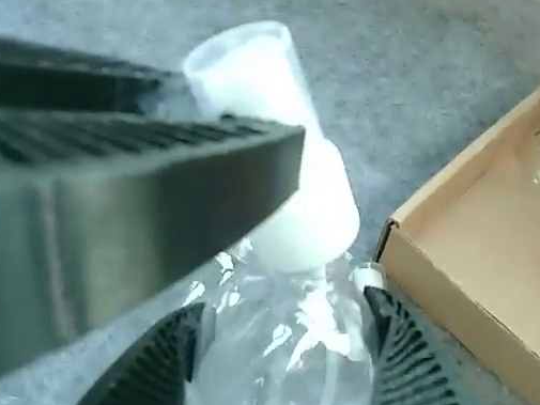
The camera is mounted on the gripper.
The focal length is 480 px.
- the spot at (453, 344) to the spot at (399, 338) depth separation (cm): 11.5
- camera depth of the spot at (511, 357) (cm): 18.9
- estimated 3D distance, the spot at (511, 357) to the spot at (399, 338) (cm): 11.6
- estimated 3D distance, the spot at (507, 230) to the spot at (416, 356) (cm): 18.5
